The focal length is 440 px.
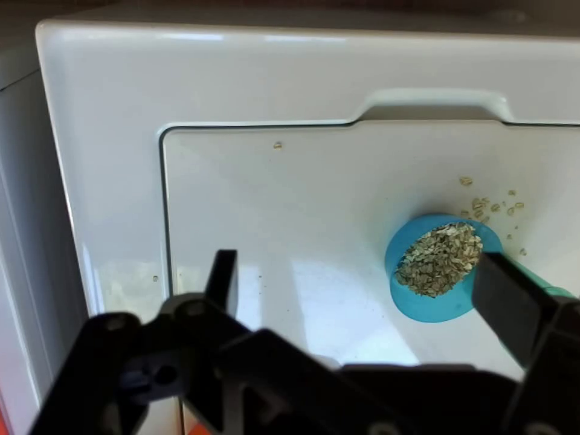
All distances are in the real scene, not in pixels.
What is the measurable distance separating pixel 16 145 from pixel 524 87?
488mm

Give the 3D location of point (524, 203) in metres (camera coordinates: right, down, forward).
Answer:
(0.253, -0.015, 0.491)

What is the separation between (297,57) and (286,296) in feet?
0.81

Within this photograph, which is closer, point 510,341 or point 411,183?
point 510,341

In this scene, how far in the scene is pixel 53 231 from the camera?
50.4cm

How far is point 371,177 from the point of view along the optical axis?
1.436 feet

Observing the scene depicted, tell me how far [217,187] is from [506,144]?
0.949 ft

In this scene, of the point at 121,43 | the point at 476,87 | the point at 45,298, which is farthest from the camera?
the point at 45,298

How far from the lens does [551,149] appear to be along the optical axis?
467 millimetres

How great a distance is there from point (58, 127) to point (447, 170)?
0.36 metres

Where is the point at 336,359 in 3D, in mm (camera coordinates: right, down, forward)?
(57, 173, 542)

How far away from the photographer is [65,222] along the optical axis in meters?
0.53

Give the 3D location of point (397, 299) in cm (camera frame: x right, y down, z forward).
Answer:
(11.5, 8.9, 48.1)

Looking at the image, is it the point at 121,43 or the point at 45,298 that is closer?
the point at 121,43

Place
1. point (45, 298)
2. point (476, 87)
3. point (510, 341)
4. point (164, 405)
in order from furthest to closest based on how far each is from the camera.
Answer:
point (164, 405)
point (45, 298)
point (476, 87)
point (510, 341)

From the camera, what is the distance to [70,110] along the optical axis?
1.153 feet

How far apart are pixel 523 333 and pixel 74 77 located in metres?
0.35

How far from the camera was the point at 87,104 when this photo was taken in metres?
0.35

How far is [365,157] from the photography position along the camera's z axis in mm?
426

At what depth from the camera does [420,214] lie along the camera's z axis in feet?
1.53

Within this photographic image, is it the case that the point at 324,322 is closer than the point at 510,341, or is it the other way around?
the point at 510,341

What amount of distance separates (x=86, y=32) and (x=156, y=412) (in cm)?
42.8

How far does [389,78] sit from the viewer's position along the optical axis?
39.5 cm
